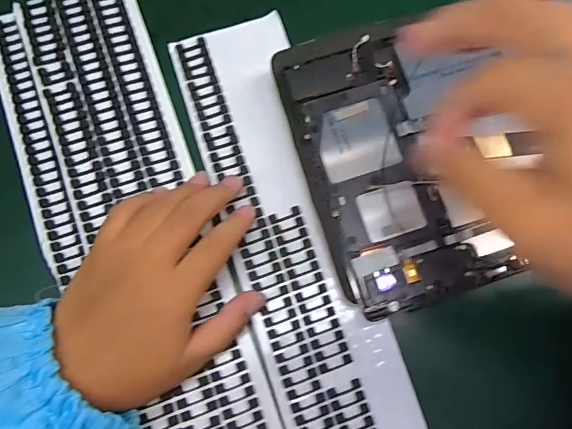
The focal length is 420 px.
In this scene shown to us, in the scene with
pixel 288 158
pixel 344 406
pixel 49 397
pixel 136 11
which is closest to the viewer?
pixel 49 397

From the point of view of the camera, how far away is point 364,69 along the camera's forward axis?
24.4 cm

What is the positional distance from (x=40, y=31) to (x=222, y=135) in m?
0.133

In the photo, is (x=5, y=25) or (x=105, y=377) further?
(x=5, y=25)

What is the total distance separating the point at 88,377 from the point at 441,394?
178mm

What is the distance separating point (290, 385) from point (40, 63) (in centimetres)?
24.5

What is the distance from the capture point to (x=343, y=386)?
0.223m

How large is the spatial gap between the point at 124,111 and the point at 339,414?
0.719 feet

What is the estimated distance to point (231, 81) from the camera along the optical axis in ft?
0.913

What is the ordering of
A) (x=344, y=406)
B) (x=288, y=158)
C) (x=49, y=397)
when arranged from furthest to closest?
1. (x=288, y=158)
2. (x=344, y=406)
3. (x=49, y=397)

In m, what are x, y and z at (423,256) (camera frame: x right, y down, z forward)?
(0.073, 0.022, 0.212)

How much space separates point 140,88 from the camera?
283mm

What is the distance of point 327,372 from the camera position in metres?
0.227

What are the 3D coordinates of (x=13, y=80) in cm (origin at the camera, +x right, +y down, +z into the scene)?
(-16.3, -8.0, 29.1)

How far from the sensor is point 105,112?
27.8 centimetres

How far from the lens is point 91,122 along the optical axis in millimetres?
277

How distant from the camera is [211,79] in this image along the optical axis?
0.281 m

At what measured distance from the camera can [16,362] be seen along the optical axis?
0.199 meters

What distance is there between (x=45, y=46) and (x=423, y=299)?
0.274m

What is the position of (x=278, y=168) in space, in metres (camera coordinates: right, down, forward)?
(-0.003, -0.027, 0.260)

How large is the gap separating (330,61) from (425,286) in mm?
137

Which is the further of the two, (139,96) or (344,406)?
(139,96)

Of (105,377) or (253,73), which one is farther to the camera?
(253,73)
